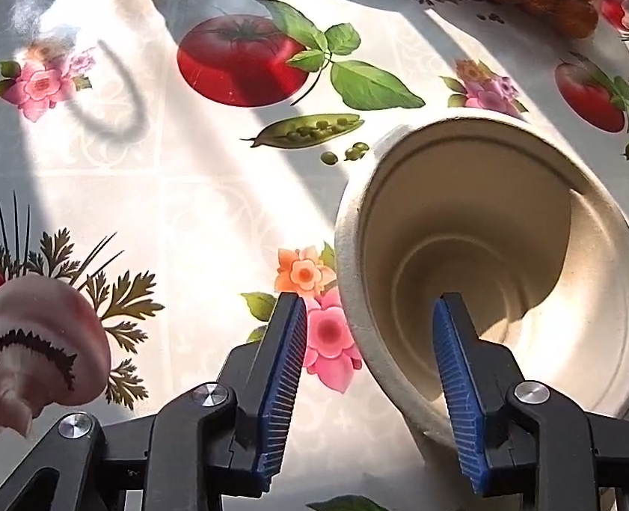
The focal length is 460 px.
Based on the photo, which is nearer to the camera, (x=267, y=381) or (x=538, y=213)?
(x=267, y=381)

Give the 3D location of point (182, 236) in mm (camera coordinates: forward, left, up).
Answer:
(176, 52, 6)

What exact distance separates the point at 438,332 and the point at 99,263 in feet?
0.413

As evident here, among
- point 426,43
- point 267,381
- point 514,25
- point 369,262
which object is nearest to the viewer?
point 267,381

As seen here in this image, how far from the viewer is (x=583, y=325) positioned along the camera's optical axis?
0.169 metres

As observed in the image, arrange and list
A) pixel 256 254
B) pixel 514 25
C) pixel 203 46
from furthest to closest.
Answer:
pixel 514 25 → pixel 203 46 → pixel 256 254

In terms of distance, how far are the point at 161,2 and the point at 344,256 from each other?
19.6cm

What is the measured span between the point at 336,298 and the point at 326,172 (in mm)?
58

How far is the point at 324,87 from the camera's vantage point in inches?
8.78

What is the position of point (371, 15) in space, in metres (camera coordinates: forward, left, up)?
(0.256, -0.033, 0.148)

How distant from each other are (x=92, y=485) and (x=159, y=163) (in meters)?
0.146

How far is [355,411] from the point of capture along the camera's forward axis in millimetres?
164

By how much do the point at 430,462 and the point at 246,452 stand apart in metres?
0.109

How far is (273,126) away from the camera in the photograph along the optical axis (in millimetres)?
206

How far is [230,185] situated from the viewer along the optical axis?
189 mm

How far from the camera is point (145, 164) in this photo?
184 mm

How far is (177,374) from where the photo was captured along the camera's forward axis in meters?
0.156

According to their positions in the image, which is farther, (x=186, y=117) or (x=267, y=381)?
(x=186, y=117)

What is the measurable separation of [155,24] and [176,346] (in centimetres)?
16.9

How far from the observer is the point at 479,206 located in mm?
185

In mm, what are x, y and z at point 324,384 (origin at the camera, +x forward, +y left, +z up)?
(166, -3, -48)

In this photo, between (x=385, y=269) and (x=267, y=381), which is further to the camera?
(x=385, y=269)

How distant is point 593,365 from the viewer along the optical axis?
15.4 cm
